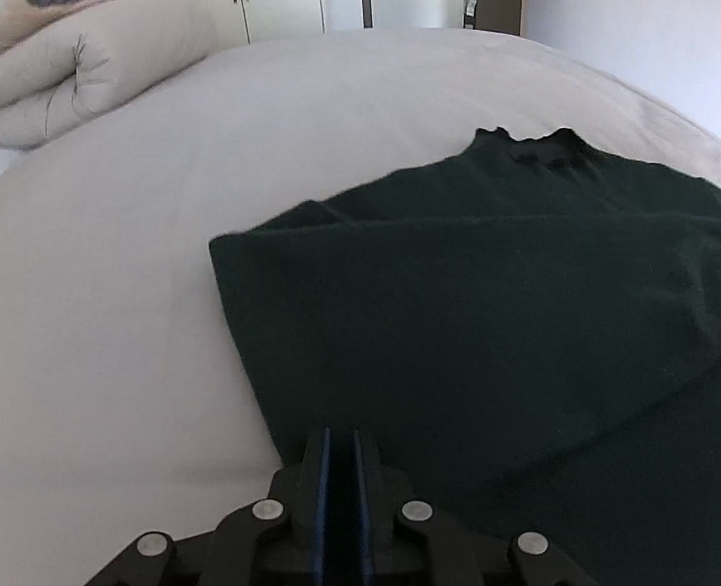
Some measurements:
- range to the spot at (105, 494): 11 cm
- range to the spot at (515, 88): 45 cm
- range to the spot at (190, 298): 19 cm
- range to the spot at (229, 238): 19 cm
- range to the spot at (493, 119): 36 cm
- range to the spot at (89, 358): 16 cm
